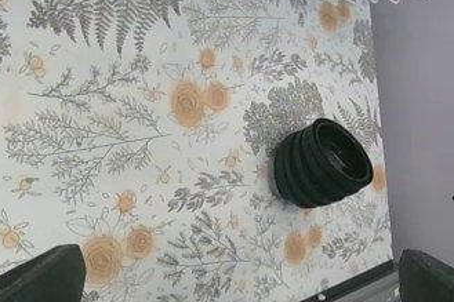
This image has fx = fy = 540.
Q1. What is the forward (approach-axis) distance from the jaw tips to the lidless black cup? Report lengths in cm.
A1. Roughly 31 centimetres ahead of the tips.

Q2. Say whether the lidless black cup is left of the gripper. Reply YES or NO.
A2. NO

